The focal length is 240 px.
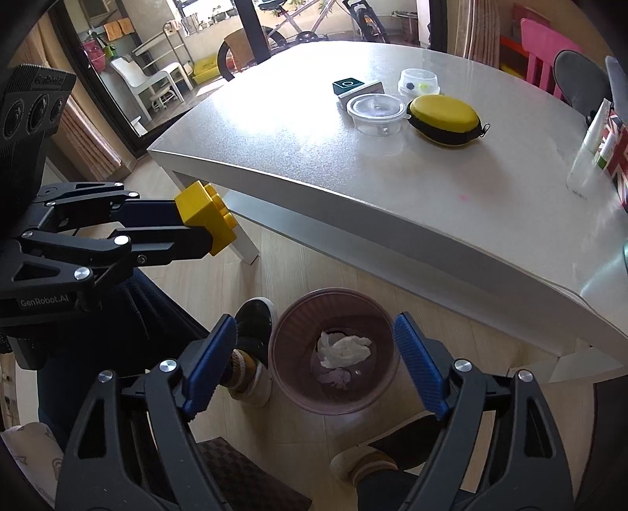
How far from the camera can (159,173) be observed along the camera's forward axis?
1.165 meters

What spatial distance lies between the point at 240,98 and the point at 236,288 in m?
0.520

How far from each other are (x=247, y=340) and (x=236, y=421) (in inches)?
9.58

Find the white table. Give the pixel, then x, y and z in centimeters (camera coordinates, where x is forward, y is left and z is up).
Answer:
(353, 165), at (19.9, -3.5, 7.8)

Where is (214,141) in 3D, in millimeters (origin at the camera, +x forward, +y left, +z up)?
(278, 131, 150)

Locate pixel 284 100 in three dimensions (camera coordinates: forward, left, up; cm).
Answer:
(29.6, 4.2, 22.1)

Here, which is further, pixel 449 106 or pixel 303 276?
pixel 303 276

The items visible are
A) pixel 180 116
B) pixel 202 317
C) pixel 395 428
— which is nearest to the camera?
pixel 395 428

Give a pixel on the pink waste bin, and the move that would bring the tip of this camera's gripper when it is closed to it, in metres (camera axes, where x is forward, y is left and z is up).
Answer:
[283, 366], offset (0.271, 0.056, -0.163)

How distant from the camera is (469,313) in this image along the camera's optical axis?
33.5 cm

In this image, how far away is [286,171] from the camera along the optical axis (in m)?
0.213

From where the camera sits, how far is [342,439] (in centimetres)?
44.0

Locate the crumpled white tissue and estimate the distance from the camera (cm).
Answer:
[344, 348], 52.6 cm

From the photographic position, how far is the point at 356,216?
0.193 meters

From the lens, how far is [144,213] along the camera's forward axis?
0.393ft

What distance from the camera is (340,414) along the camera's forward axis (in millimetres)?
301

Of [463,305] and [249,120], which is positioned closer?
[249,120]

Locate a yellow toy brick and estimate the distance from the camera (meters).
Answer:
(206, 218), 0.116 meters

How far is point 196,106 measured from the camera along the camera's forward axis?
1.274ft

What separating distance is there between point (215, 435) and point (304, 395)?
0.364 metres

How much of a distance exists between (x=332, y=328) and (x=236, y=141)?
44.3 centimetres
